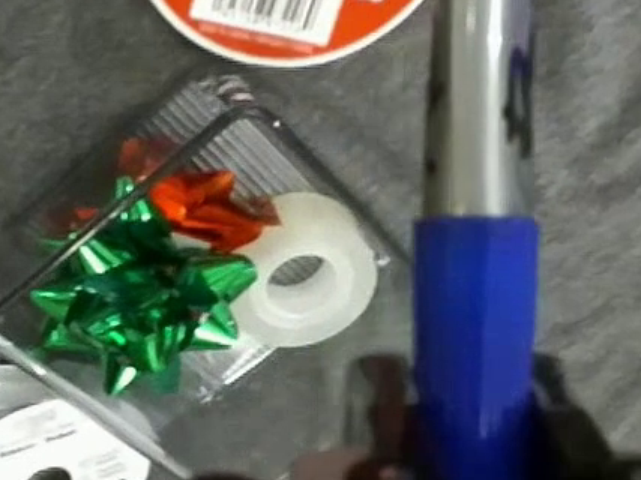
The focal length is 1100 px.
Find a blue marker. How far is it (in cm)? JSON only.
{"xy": [473, 276], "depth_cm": 14.7}
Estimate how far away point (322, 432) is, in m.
0.443
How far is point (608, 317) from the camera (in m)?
0.433
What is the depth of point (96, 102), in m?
0.340
